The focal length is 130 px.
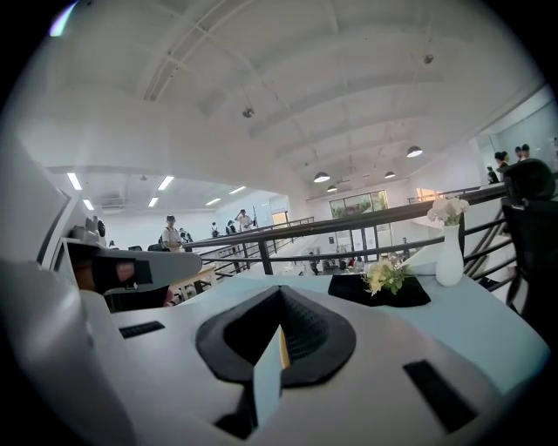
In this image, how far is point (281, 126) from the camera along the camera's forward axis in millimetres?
3458

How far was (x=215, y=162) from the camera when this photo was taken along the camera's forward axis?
9.219 ft

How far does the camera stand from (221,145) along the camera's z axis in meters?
2.878

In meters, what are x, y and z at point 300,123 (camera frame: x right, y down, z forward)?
(0.605, -2.951, 3.405)

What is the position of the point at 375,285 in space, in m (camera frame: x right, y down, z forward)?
(0.341, 0.230, 0.386)

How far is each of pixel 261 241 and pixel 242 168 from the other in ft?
10.501

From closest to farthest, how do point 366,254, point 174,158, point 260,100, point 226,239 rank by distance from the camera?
point 366,254
point 226,239
point 174,158
point 260,100

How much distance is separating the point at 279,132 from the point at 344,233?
19.985 ft

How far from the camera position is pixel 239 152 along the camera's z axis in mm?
3422

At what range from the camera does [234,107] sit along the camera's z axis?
238.4 cm

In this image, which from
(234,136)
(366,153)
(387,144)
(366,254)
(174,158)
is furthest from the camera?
(366,153)

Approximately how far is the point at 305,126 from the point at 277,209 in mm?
3646

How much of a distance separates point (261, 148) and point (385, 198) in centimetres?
629.8

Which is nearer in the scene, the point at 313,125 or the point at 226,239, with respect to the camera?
the point at 226,239

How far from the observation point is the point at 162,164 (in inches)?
68.12

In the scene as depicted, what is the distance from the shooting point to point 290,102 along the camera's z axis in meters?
2.603

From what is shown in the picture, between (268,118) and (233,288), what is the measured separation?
3959 millimetres

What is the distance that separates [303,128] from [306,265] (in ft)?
16.991

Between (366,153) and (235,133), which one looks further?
(366,153)

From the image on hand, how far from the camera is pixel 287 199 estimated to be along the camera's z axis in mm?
5952

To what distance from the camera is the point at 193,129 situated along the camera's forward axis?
2.126m

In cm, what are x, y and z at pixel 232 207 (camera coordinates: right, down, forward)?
(-238.5, -67.8, 633.2)

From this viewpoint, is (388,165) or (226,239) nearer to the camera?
(226,239)
